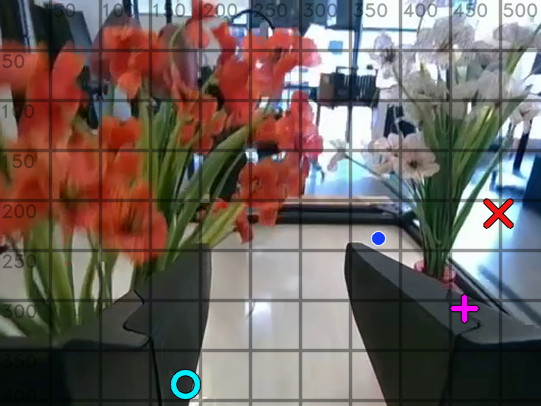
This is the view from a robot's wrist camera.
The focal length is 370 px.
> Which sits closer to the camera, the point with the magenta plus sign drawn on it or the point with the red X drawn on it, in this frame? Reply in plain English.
Should be the point with the magenta plus sign drawn on it.
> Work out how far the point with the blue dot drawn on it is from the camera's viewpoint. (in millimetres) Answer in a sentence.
The point with the blue dot drawn on it sits about 704mm away.
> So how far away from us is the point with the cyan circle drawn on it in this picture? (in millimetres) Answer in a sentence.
The depth is 76mm.
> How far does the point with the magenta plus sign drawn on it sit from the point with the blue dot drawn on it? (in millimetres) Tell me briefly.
Close to 658mm.
